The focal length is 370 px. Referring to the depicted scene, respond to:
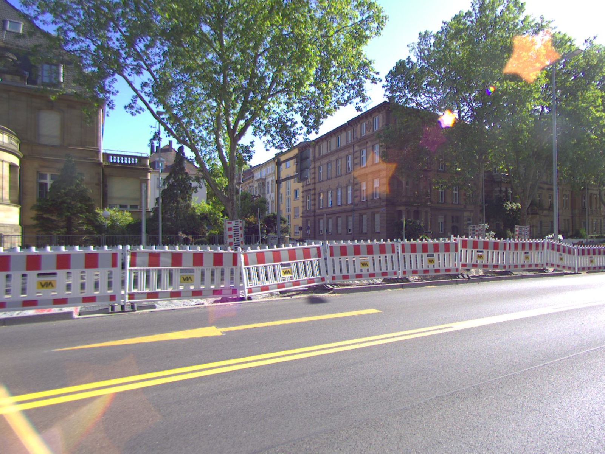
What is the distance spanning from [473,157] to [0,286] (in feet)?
113

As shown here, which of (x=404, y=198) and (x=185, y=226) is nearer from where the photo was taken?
(x=185, y=226)

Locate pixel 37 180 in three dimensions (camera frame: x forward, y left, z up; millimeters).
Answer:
(25714, 17725, 3003)

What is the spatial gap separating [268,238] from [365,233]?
67.4ft

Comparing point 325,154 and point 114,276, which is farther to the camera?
point 325,154

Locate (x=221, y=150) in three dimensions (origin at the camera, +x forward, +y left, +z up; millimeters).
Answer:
(22909, 4925, 4499)

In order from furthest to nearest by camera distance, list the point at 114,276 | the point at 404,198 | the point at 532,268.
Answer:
the point at 404,198, the point at 114,276, the point at 532,268

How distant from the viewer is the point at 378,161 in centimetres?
3926

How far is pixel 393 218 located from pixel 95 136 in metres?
26.5

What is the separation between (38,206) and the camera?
20776 mm

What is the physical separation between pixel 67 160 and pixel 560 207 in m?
65.0

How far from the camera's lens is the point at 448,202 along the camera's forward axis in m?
44.8

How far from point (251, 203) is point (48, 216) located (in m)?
14.1

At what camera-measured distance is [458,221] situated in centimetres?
4560

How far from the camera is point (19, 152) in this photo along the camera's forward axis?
24538 millimetres

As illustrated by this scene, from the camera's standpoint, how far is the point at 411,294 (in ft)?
26.8

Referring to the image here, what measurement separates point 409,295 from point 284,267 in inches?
538

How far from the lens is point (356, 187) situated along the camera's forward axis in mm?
43173

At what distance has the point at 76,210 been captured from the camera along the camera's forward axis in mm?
21176

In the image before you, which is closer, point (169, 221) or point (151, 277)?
point (151, 277)

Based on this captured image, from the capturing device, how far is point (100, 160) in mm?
27664

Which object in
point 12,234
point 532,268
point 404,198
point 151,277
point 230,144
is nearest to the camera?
point 532,268

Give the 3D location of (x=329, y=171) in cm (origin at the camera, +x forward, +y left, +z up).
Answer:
(4942, -363, 706)
